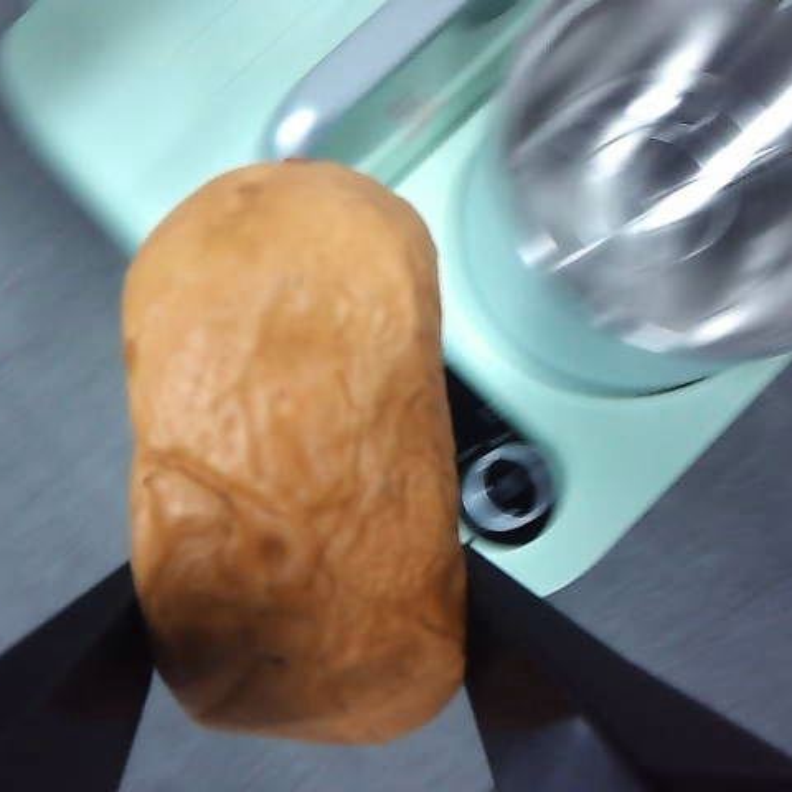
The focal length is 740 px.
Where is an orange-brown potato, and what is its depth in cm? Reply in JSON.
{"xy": [291, 446], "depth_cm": 9.5}
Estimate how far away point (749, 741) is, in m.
0.070
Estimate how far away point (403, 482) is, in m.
0.097
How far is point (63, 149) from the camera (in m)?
0.329
